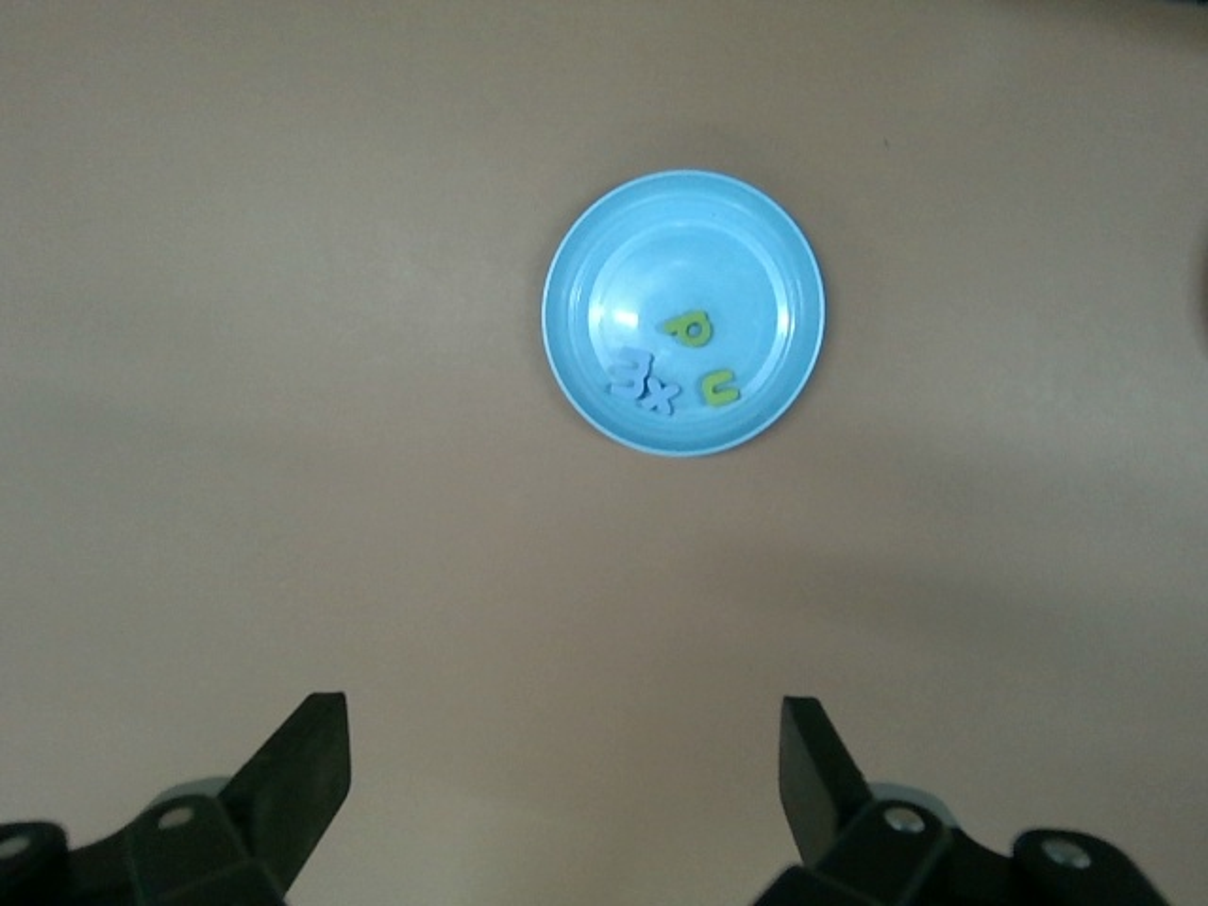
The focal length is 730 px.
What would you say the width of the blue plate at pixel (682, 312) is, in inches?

7.7 in

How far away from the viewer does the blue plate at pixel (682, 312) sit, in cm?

53.5 cm

